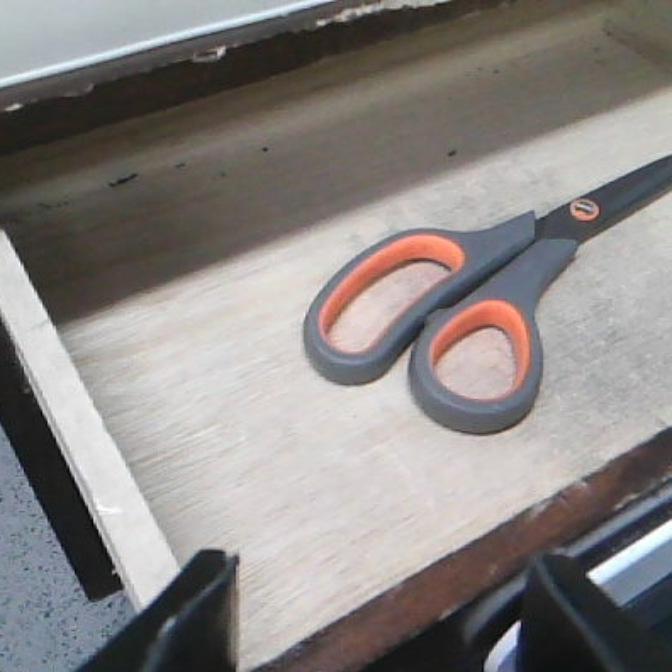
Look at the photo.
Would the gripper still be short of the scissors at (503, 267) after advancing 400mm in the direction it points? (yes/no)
No.
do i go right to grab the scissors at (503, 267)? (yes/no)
Yes.
